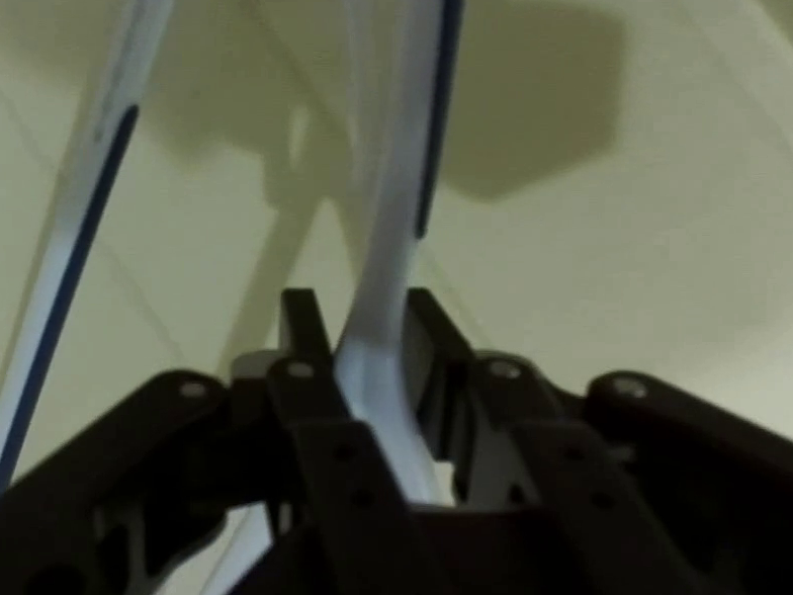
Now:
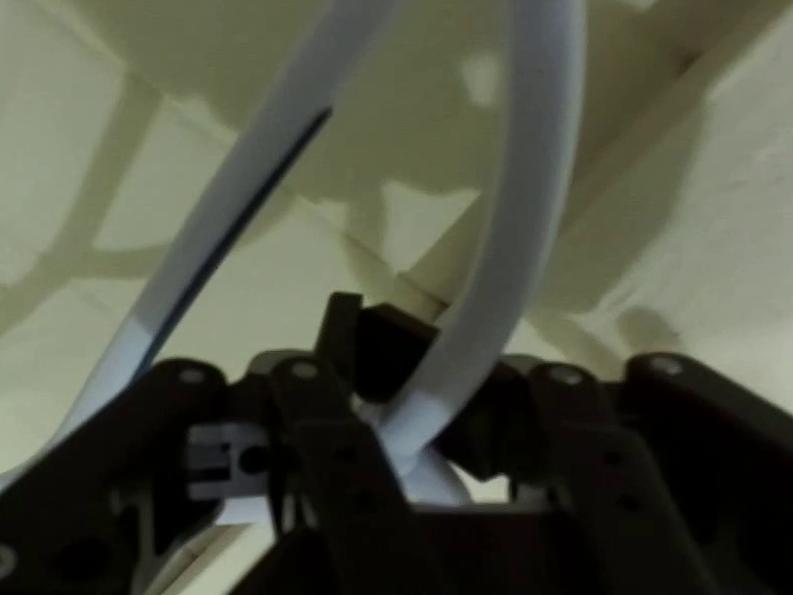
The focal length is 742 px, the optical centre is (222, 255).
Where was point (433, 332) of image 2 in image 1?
on the gripper
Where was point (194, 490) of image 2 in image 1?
on the gripper
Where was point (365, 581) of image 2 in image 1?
on the gripper
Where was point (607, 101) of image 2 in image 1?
hidden
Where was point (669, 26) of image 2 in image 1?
hidden
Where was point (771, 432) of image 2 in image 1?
on the gripper
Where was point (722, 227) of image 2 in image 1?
out of view
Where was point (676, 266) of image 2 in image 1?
out of view
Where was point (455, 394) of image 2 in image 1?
on the gripper
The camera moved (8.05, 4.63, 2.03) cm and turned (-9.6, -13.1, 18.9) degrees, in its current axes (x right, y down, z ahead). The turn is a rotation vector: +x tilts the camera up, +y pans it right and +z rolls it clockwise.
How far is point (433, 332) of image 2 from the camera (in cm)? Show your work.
Same point in image 1: it moves with the camera, so can't triangulate
Estimated depth ≈ 14.2 cm
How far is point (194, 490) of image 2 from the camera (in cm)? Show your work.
Same point in image 1: it moves with the camera, so can't triangulate
Estimated depth ≈ 12.3 cm
